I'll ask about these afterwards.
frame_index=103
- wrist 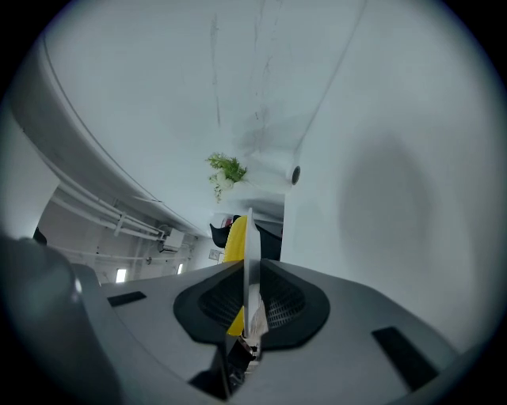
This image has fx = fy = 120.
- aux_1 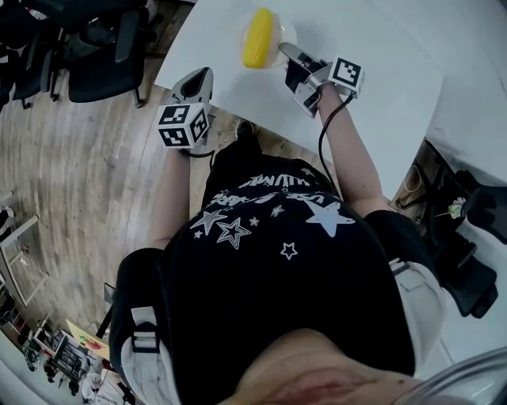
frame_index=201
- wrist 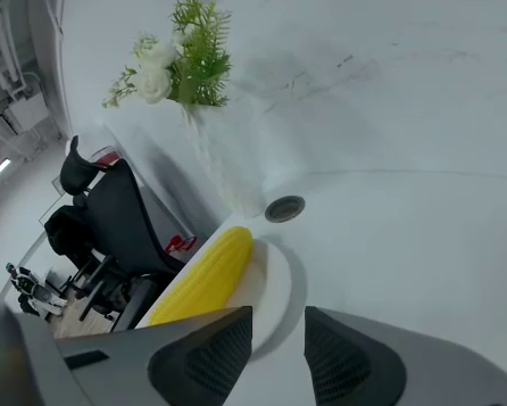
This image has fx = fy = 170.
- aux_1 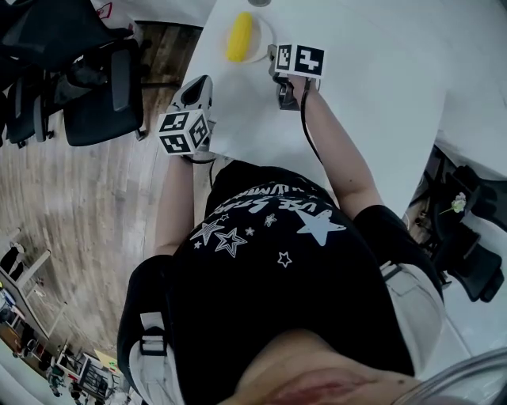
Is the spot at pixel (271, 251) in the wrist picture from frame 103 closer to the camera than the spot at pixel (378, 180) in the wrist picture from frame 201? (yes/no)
No.

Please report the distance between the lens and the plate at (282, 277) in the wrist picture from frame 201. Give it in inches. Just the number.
7.0

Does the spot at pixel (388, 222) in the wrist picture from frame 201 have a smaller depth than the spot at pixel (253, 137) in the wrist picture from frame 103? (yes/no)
Yes.

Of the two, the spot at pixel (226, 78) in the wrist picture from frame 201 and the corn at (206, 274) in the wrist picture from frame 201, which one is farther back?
spot at pixel (226, 78) in the wrist picture from frame 201

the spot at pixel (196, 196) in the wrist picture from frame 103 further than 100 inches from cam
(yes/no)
No.

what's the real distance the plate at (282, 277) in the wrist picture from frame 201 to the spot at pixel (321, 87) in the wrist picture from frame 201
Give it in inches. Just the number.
11.2

